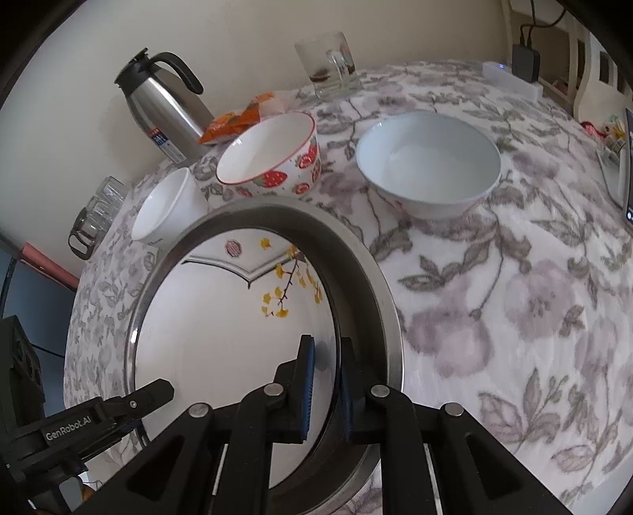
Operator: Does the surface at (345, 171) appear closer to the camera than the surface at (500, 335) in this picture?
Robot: No.
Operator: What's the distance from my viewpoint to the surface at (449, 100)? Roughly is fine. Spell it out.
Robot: Twenty-four centimetres.
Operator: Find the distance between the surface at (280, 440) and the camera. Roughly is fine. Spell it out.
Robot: Six centimetres.
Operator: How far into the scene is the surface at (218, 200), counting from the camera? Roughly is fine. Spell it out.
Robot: Thirty centimetres.
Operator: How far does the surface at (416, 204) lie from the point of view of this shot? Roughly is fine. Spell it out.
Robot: Fourteen centimetres.
